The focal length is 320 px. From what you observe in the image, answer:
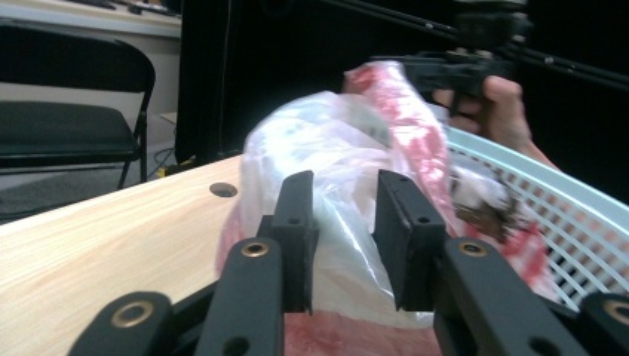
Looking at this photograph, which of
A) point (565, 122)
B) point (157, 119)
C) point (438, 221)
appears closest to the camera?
point (438, 221)

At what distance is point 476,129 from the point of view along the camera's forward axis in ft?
1.106

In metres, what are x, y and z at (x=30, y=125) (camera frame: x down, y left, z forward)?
(-0.168, 0.904, 1.013)

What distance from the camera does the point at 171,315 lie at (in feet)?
0.188

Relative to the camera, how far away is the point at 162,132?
210.0 cm

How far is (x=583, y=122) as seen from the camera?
3.372 feet

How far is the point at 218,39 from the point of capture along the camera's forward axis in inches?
57.53

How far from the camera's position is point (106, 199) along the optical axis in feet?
1.536

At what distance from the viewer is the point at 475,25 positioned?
31.5 centimetres

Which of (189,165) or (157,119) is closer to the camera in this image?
(189,165)

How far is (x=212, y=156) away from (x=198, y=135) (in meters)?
0.150

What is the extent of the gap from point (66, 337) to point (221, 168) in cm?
39.0

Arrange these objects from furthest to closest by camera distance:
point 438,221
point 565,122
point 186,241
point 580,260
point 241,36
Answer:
1. point 241,36
2. point 565,122
3. point 186,241
4. point 580,260
5. point 438,221

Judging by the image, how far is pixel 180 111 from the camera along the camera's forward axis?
152.2cm

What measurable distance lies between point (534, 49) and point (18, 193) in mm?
2026

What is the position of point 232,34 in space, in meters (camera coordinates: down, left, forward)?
(-0.664, 0.383, 1.484)

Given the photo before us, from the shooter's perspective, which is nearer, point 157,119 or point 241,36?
point 241,36

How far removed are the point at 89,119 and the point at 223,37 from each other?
666 mm

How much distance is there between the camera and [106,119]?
1.186 meters

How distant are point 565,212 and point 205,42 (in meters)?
1.498

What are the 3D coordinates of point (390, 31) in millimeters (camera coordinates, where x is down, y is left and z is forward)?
(-566, -294, 1239)

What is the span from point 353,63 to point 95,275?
4.029 ft

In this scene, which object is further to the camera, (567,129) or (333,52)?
(333,52)
